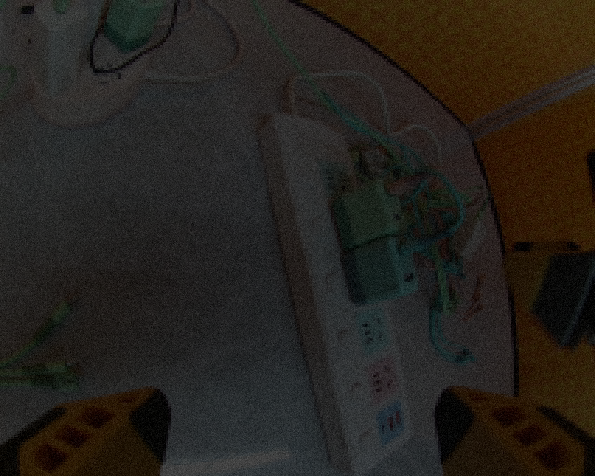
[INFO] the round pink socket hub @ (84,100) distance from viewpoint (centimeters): 14.4
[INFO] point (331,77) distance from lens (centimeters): 35.3
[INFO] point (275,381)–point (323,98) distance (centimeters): 28.1
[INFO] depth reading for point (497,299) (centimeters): 49.1
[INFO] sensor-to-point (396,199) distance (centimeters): 21.4
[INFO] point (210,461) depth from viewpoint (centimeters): 16.0
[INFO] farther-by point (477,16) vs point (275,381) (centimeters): 17.8
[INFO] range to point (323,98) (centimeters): 31.0
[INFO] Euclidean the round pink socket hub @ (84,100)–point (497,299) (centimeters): 65.4
